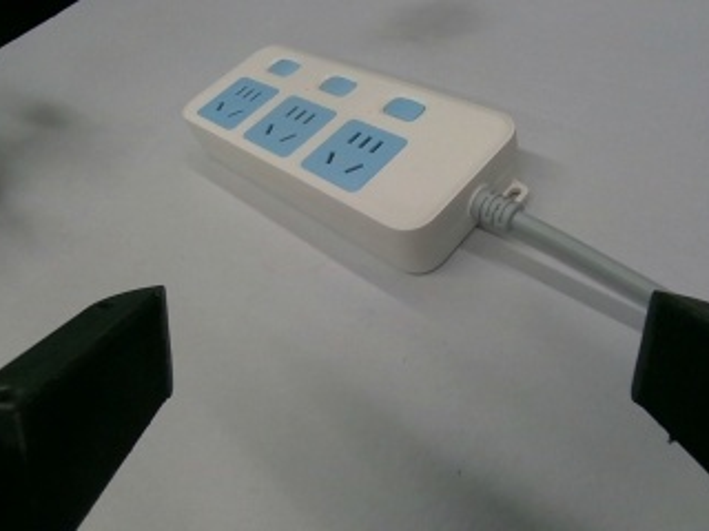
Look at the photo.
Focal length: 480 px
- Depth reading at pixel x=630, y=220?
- ~7.1 inches
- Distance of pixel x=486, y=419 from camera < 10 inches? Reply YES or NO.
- YES
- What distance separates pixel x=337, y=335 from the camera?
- ~7.3 inches
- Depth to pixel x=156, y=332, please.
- ~3.4 inches
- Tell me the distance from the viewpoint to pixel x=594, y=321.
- ~6.4 inches
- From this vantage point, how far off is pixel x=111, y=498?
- ~6.7 inches
